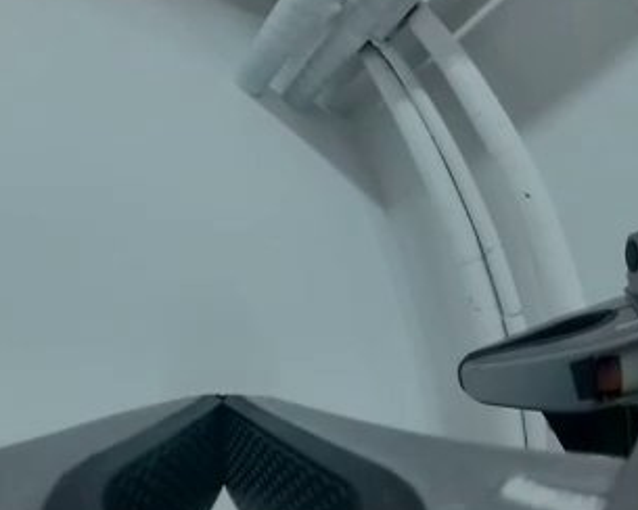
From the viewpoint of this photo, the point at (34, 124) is 0.461m away.
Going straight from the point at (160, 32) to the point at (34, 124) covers 0.598m.
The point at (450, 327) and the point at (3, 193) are 1.252m apart.
